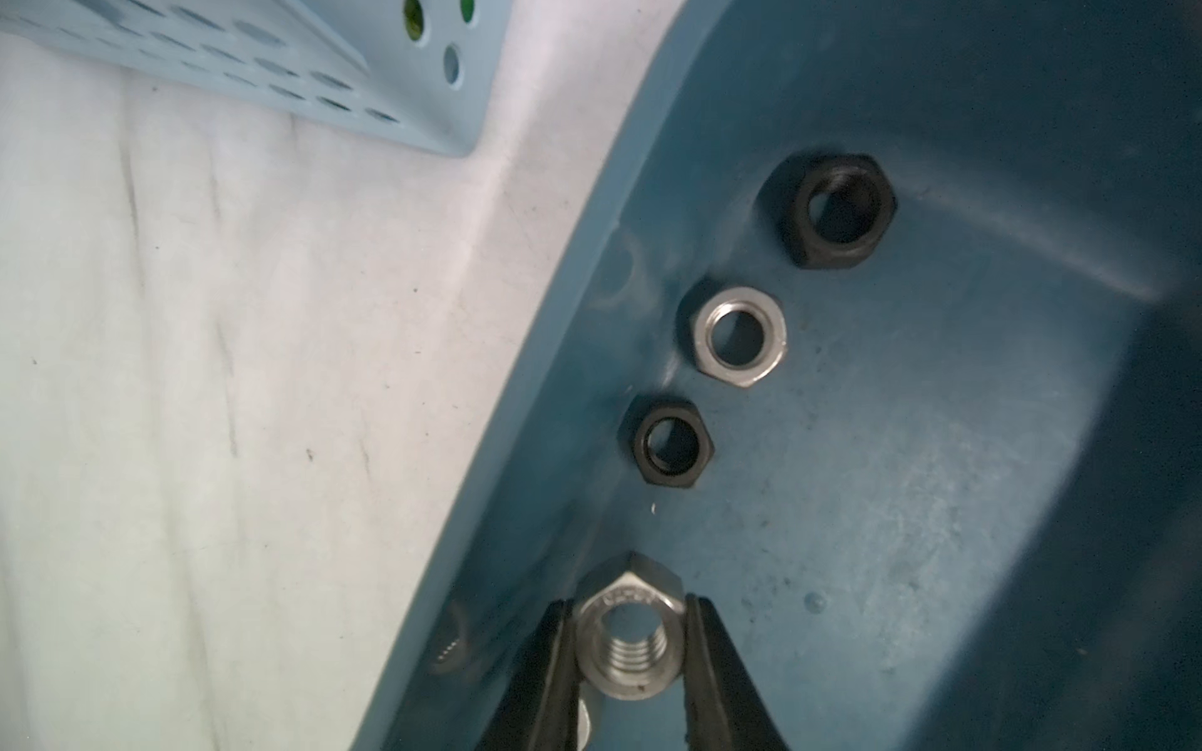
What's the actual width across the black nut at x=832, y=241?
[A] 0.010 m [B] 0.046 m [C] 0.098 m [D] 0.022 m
D
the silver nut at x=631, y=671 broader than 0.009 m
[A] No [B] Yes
B
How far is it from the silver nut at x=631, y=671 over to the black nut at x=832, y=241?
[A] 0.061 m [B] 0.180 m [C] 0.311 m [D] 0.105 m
D
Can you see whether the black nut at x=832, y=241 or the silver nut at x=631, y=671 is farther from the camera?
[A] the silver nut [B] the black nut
B
